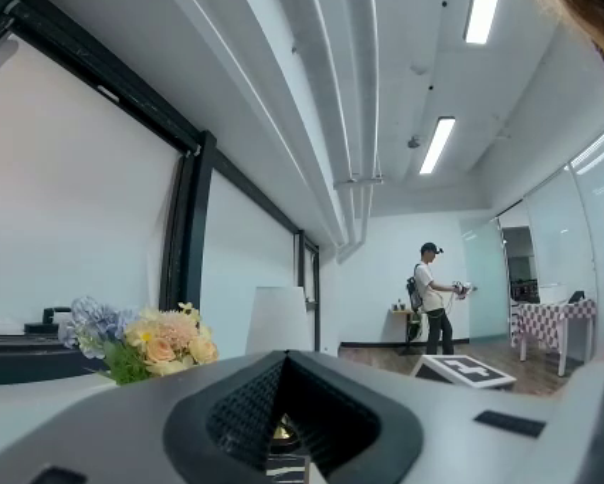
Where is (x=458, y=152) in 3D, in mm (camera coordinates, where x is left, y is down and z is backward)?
(-2817, -1600, -3268)

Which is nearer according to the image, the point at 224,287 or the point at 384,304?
the point at 224,287

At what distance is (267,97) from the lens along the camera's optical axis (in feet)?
3.14

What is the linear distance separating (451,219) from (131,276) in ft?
15.27

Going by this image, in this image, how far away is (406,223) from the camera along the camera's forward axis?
3.88m

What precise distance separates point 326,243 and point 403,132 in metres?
2.02

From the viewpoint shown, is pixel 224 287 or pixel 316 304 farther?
pixel 316 304

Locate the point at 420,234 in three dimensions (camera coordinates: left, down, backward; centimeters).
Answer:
(-220.3, -14.0, -375.3)

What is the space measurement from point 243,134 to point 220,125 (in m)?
0.11

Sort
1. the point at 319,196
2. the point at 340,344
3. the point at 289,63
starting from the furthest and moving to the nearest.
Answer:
the point at 340,344
the point at 319,196
the point at 289,63

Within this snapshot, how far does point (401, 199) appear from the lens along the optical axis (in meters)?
4.03

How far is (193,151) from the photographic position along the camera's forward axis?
31.00 inches

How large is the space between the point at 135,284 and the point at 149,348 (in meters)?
0.50

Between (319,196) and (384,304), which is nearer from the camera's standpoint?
(319,196)

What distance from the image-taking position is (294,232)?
92.96 inches

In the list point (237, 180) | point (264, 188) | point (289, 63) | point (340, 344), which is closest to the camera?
point (289, 63)

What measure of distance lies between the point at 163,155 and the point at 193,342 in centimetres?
73.0

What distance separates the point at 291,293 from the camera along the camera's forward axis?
45.4 centimetres

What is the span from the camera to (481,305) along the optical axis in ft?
10.30

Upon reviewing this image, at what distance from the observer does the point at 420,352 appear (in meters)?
3.02

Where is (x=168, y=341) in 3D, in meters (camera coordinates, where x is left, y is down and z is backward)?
(0.176, 0.132, -0.235)

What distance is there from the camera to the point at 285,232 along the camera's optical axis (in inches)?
84.59

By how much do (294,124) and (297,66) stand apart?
37.3 cm
